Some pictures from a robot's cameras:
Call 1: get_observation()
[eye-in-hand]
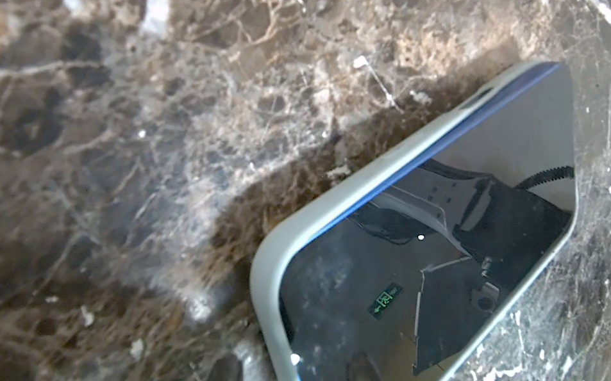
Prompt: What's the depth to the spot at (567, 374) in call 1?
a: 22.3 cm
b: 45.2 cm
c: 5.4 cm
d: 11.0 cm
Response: a

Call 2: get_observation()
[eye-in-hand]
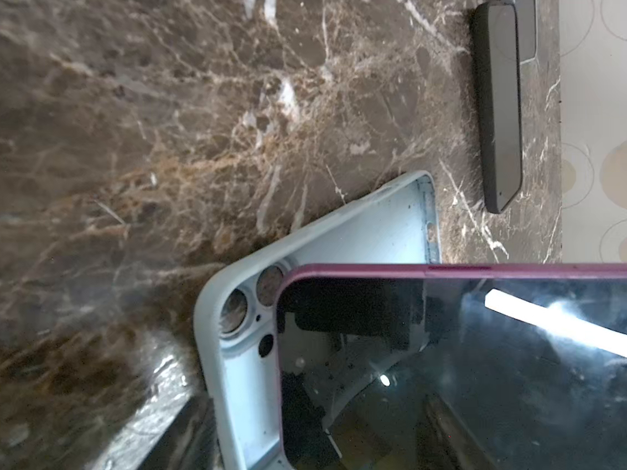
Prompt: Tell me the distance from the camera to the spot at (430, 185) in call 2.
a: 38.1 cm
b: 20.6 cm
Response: b

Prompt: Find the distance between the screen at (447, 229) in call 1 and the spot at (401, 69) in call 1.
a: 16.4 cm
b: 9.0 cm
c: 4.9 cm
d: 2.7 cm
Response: c

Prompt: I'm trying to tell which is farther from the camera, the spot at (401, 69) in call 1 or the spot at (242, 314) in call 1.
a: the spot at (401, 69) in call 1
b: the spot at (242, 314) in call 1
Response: a

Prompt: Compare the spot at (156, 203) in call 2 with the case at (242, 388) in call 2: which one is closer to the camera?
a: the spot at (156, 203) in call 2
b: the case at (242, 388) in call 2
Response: a

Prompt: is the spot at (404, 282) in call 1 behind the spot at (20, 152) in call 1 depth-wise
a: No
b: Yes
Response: b

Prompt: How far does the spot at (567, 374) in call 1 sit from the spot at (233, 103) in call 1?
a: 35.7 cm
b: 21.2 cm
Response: b

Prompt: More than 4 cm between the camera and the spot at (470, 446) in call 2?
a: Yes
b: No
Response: a

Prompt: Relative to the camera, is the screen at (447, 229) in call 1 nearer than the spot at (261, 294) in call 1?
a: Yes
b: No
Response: b

